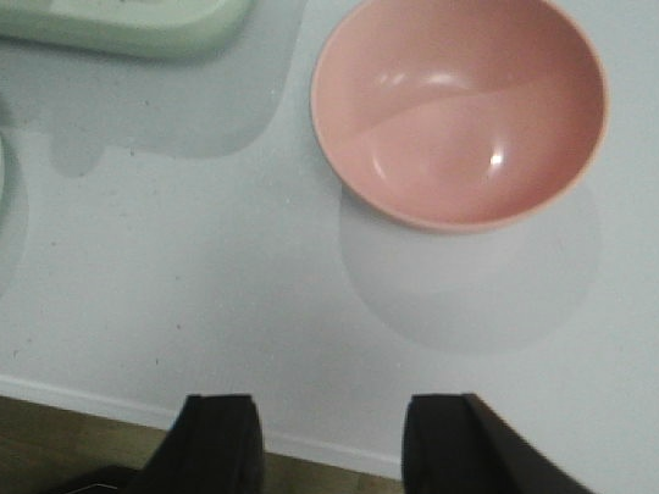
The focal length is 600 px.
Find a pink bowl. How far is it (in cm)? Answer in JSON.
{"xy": [459, 112], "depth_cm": 32.7}
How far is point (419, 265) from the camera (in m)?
0.318
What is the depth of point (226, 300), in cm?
31.7
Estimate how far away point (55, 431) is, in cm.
107.3
